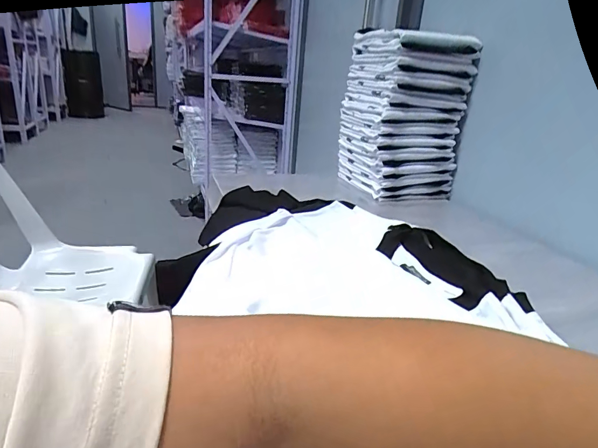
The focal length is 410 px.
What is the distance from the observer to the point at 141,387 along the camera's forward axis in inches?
5.52

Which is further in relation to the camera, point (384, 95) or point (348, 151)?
point (348, 151)

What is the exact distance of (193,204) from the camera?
2895mm

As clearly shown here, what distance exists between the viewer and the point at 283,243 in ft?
2.132

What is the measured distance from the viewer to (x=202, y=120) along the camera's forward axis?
8.328ft

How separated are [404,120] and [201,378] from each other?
3.168 ft

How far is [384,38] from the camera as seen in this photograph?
1044mm

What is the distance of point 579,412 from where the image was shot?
0.506 feet

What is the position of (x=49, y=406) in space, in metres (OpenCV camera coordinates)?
(-0.078, 0.057, 0.127)

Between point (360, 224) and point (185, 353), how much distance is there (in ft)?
2.063

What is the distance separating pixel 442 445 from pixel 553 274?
82.0 cm

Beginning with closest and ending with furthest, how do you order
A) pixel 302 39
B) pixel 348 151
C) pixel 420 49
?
pixel 420 49 → pixel 348 151 → pixel 302 39

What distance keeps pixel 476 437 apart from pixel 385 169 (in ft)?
3.115

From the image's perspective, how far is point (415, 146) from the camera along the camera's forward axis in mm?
1041

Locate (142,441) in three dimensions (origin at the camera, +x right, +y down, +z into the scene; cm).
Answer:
(-5.1, 7.1, 13.3)

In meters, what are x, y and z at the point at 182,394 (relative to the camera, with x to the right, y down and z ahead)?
(-0.041, 0.060, 0.144)

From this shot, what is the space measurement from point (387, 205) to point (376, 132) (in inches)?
7.74

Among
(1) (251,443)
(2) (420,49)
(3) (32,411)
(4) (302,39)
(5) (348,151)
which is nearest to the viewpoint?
(3) (32,411)

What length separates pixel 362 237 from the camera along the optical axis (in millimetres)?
743

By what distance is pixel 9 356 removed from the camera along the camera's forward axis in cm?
13.3

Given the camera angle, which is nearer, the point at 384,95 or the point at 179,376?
the point at 179,376

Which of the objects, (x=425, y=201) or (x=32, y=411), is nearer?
(x=32, y=411)
